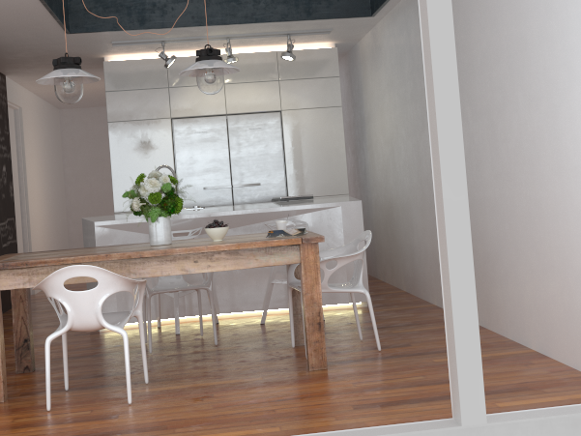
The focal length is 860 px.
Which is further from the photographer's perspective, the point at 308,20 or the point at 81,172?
the point at 81,172

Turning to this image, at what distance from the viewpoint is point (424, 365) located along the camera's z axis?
466 cm

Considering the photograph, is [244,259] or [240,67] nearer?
[244,259]

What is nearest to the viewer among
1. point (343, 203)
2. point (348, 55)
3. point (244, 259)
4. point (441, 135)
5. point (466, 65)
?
point (441, 135)

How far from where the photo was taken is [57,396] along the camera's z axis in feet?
15.2

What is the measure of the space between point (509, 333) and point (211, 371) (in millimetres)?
1799

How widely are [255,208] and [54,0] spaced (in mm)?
2266

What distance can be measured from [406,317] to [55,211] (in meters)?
7.17

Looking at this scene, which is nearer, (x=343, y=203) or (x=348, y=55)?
(x=343, y=203)

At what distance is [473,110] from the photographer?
5.49 metres

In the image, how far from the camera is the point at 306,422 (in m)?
3.72

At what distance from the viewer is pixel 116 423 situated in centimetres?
396

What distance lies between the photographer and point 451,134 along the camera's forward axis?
287 centimetres

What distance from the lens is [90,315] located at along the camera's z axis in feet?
14.2

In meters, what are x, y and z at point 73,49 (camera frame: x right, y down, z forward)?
(-2.08, -1.62, 8.16)

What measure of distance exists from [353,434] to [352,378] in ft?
5.26

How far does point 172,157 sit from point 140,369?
12.5ft

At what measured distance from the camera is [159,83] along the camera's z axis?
864 centimetres

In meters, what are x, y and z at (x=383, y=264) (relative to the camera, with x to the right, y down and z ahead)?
(0.94, 0.47, 8.71)

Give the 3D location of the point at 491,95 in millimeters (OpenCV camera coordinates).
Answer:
(1212, -740, 5127)

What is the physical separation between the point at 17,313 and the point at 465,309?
3.37m

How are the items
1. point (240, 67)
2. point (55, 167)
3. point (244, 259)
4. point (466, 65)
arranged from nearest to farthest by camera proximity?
point (244, 259) < point (466, 65) < point (240, 67) < point (55, 167)

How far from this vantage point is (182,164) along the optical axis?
870 cm
